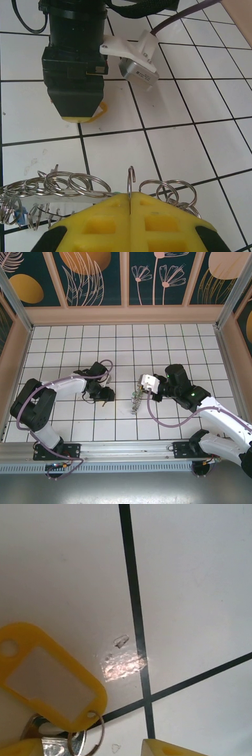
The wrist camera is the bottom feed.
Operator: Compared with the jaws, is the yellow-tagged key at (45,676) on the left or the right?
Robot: Left.
